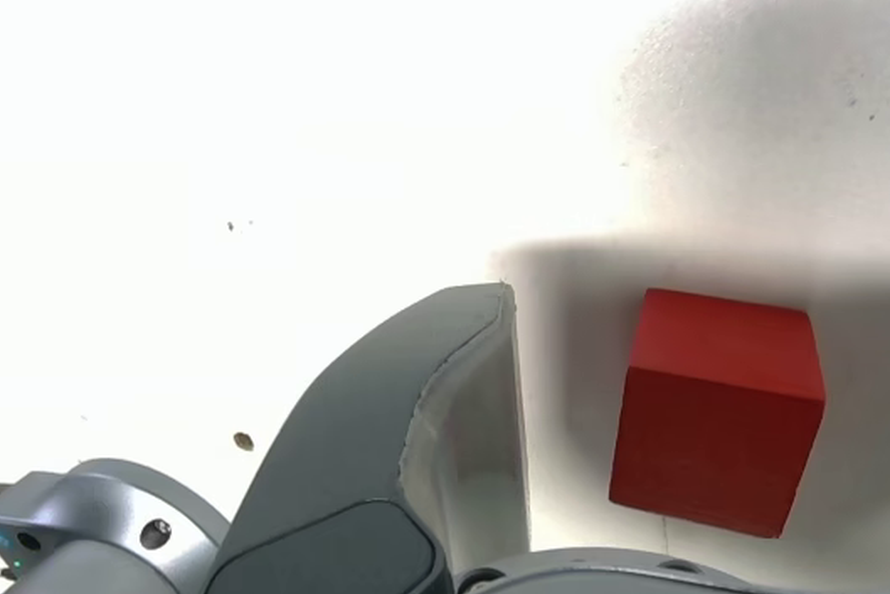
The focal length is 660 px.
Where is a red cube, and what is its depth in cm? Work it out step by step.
Position in the image: (722, 409)
Edges: (625, 390), (816, 431)
Size in pixels = sqrt((816 - 625)**2 + (431 - 390)**2) = 195 px
Actual size ~ 3.8 cm
Depth = focal length * actual size / size in pixels = 660 * 3.8 / 195 = 12.9 cm
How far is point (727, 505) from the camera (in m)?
0.144
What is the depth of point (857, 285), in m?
0.154
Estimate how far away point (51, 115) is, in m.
0.196
